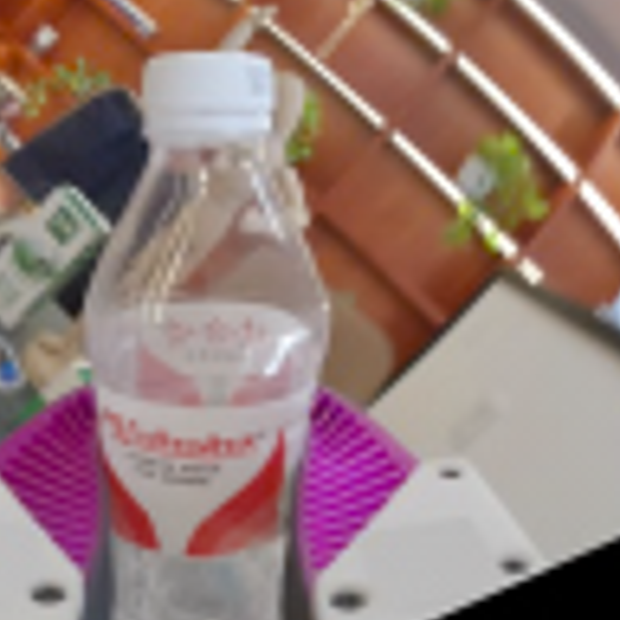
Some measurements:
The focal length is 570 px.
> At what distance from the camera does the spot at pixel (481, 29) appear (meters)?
2.228 m
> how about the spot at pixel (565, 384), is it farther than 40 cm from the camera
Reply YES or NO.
YES
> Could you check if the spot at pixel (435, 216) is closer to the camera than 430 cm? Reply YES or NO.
YES
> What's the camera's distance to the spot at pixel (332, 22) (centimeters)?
225.3 cm
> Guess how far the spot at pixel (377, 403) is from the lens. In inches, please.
56.9 in
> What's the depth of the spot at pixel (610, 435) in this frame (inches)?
25.2 in
